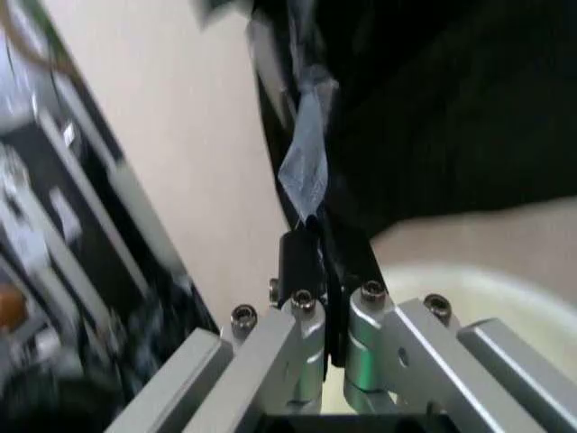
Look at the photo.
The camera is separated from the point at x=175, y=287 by 1.131 m.
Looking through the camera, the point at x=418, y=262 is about 0.441 m away.
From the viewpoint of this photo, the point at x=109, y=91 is 0.612 m away.
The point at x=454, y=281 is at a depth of 0.424 m.
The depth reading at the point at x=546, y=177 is 0.292 m.
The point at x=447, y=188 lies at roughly 0.365 m from the camera.
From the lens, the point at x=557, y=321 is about 0.367 m away.
